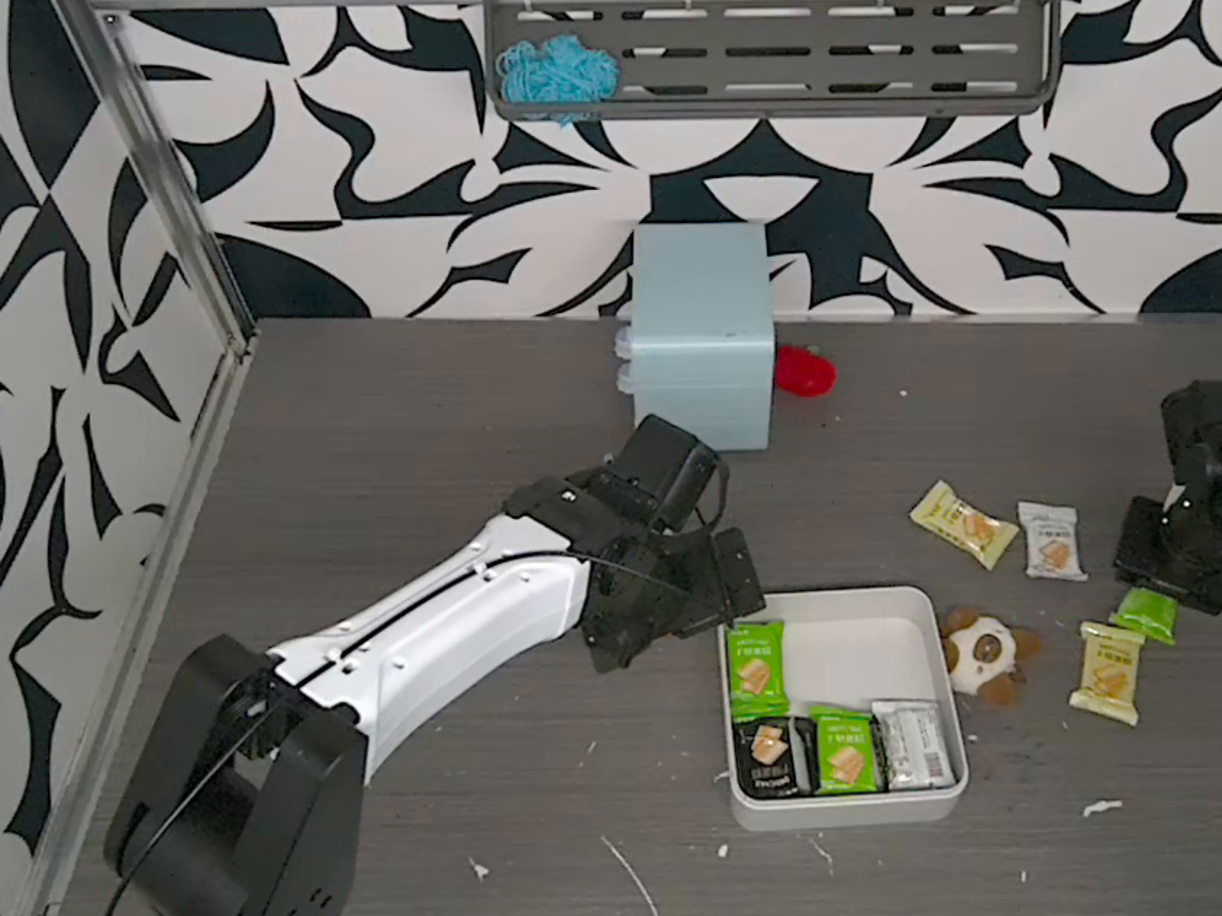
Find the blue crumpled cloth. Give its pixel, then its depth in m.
(561, 77), 0.925 m
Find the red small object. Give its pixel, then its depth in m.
(800, 373), 1.175 m
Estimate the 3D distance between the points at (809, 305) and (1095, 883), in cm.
66.5
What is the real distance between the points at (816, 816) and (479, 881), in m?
0.27
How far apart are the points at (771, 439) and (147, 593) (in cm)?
62.6
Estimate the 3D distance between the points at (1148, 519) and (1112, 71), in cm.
43.3
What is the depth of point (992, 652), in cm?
93.6
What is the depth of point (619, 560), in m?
0.63
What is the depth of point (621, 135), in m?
1.08
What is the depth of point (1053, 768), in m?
0.91
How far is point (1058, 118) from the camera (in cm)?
108.1
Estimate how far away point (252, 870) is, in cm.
45.2
